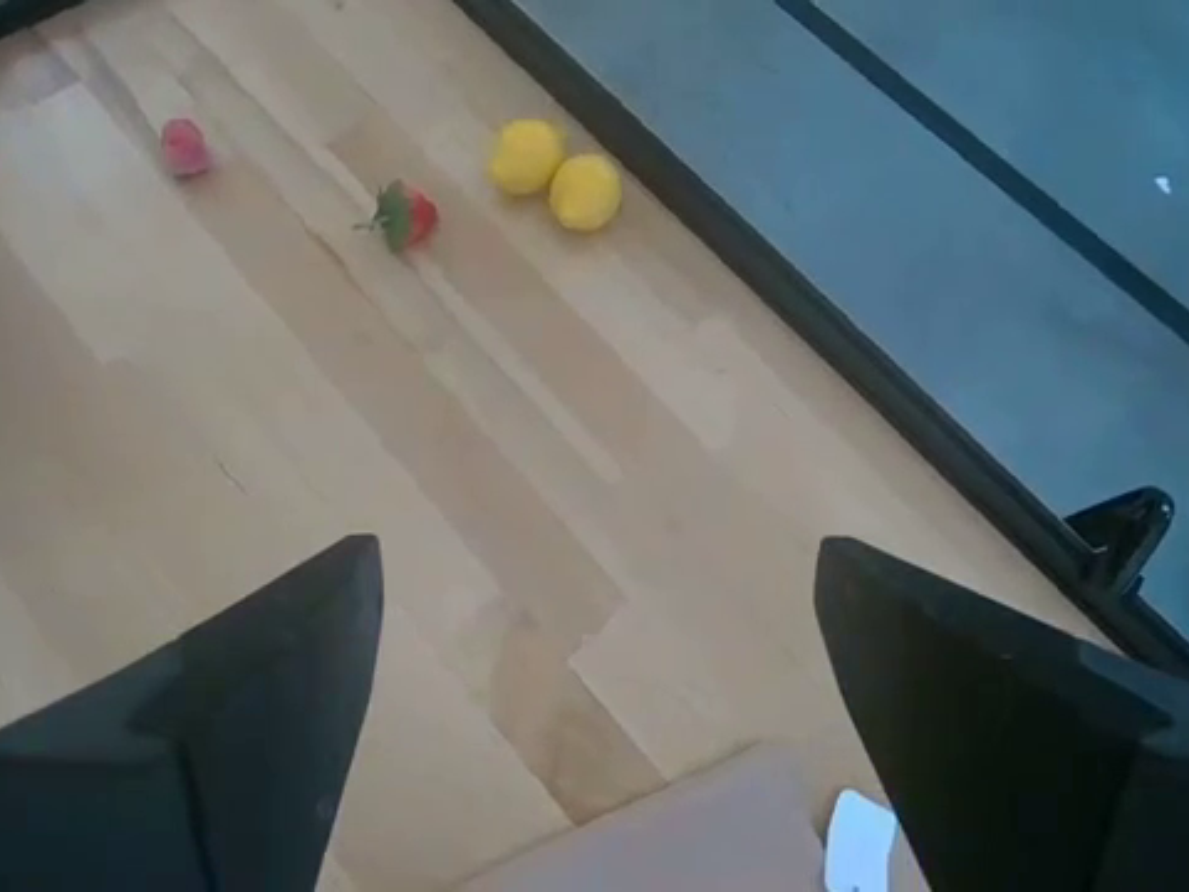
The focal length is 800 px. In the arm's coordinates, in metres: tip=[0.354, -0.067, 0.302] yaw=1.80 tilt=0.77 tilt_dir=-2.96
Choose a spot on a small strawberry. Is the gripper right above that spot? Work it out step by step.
Small strawberry: at (407, 211)
Where the gripper would land: (530, 733)
Offset right in the picture: about -0.078 m
Offset up in the picture: about 0.290 m
Picture right, in the arm's axes = (cos(yaw), sin(yaw)) = (cos(1.80), sin(1.80)) = (-0.227, 0.974)
Picture up, in the arm's axes = (-sin(yaw), cos(yaw)) = (-0.974, -0.227)
Move = offset right * picture right + offset up * picture up = -0.078 * (-0.227, 0.974) + 0.290 * (-0.974, -0.227) = (-0.265, -0.142) m
Target = tip + move = (0.354, -0.067) + (-0.265, -0.142) = (0.089, -0.209) m
Length of the move = sqrt((-0.265)^2 + (-0.142)^2) = 0.301 m
Lined up (within 0.02 m)? 0.301 >= 0.02, so no
